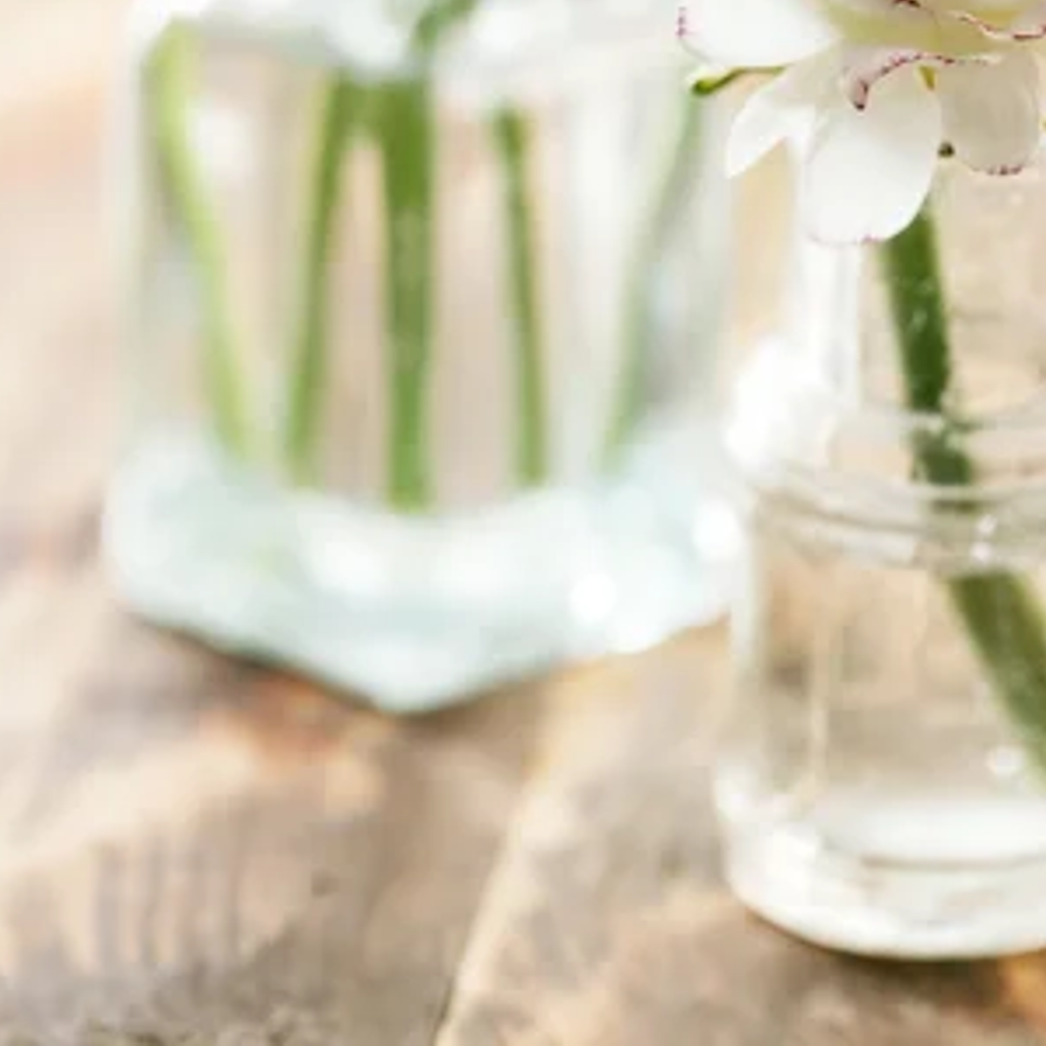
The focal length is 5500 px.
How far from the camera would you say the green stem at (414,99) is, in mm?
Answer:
roughly 594 mm
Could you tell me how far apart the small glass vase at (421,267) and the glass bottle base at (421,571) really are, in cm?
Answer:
roughly 3.5 cm
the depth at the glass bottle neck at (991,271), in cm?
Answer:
roughly 54.1 cm
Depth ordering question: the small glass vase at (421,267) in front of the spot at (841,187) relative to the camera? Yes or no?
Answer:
no
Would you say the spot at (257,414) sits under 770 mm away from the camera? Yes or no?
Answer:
yes
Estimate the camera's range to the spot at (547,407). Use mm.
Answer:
roughly 609 mm
